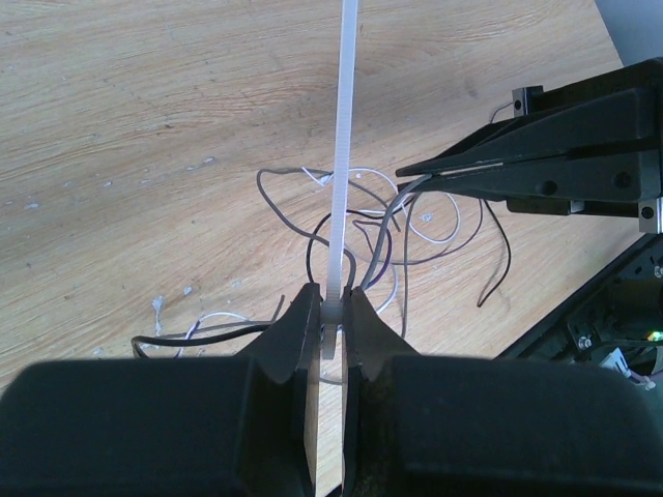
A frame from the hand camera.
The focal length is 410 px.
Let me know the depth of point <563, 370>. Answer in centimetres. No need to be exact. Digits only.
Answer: 3
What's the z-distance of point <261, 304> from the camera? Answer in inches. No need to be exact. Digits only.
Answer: 14
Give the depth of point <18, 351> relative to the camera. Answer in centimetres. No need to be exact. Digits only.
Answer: 28
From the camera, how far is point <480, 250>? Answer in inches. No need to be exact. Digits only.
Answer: 18
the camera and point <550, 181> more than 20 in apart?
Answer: No.
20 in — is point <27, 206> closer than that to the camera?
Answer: Yes.
